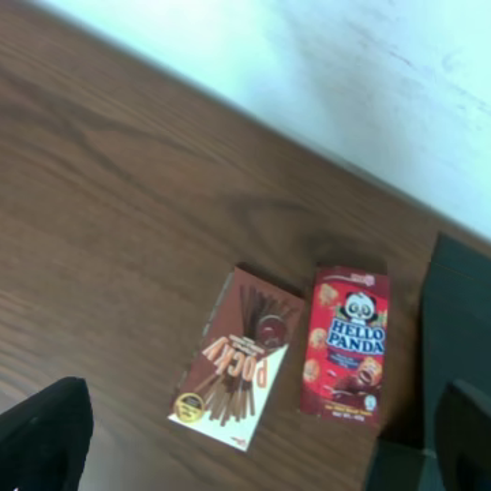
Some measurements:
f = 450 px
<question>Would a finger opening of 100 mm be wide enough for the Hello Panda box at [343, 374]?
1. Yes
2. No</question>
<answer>1</answer>
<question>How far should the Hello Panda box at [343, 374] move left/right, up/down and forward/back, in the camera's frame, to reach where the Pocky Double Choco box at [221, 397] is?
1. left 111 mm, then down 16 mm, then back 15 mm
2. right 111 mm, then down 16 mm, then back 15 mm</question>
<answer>1</answer>
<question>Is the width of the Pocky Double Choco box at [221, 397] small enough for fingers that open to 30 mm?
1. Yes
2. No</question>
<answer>2</answer>
